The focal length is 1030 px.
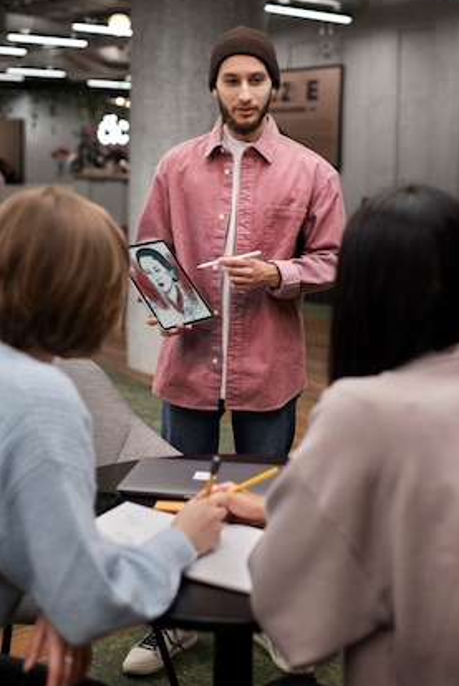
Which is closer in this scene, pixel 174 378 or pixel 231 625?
pixel 231 625

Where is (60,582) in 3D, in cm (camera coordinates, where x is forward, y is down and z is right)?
(143, 33, -23)

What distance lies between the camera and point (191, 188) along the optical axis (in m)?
2.92

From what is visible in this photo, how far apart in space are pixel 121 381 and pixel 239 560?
5285mm

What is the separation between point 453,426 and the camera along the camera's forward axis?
4.69 ft

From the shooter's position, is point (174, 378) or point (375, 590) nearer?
point (375, 590)

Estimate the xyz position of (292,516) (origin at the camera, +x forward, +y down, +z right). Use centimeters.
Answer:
(144, 24, 9)

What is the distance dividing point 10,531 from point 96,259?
410 millimetres

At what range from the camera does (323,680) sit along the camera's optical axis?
3.08 metres

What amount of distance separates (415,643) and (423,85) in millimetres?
9789

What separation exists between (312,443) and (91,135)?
16.9m

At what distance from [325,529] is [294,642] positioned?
168mm

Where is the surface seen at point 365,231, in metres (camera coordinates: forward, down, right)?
(1.51, -0.16, 0.20)

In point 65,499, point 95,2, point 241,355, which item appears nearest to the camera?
point 65,499

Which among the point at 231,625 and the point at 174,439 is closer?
the point at 231,625

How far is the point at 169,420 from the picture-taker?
9.87ft

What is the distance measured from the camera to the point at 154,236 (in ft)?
9.83

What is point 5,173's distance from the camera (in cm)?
2131

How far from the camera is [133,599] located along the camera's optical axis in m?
1.53

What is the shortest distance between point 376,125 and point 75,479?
402 inches

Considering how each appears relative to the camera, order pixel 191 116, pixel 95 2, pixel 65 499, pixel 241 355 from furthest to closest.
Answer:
1. pixel 95 2
2. pixel 191 116
3. pixel 241 355
4. pixel 65 499

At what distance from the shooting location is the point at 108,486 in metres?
2.19

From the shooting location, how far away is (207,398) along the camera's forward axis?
291 centimetres
